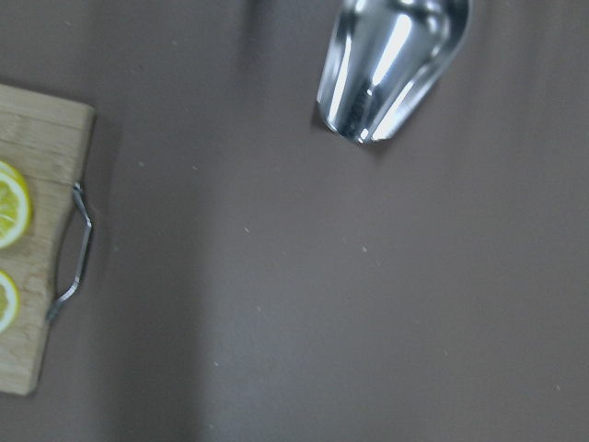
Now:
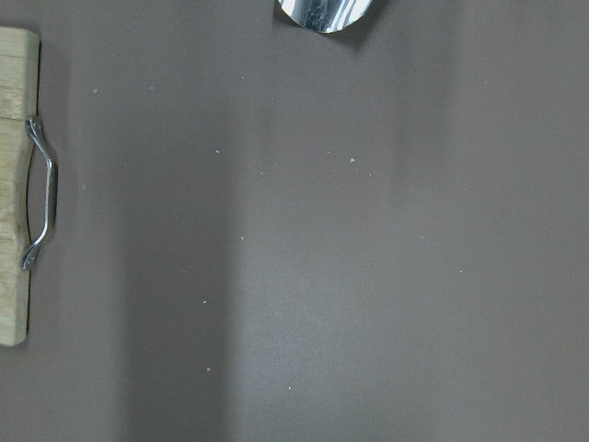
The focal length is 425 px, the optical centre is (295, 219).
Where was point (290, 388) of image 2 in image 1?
out of view
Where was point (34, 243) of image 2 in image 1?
[60, 298]
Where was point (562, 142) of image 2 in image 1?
[538, 253]
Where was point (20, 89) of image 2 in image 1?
[73, 157]
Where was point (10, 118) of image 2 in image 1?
[58, 182]
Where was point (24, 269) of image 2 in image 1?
[47, 322]
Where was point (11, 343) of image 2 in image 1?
[24, 392]
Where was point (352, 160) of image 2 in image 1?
[364, 250]
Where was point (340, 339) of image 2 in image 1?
[337, 409]
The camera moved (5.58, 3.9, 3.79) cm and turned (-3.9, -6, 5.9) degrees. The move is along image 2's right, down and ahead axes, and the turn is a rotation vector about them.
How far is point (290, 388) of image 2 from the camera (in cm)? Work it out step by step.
In image 1: out of view, so can't triangulate
Depth by eye ≈ 34.6 cm
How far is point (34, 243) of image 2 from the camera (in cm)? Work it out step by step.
In image 1: (60, 298)
Lens distortion: small
Corrected for the turn = (60, 298) rotated by (3.9, 6, -5.9) degrees = (125, 285)
Shift in x = 125 - 34 = 91 px
Pixels from centre = 125 - 295 = -170 px
Depth = (focal length · move right - pixels from centre · move ahead) / shift = (425 · 5.58 - (-170) · 3.79) / 91 = (2371.5 - (-644.3)) / 91 = 3015.8 / 91 = 33.1 cm
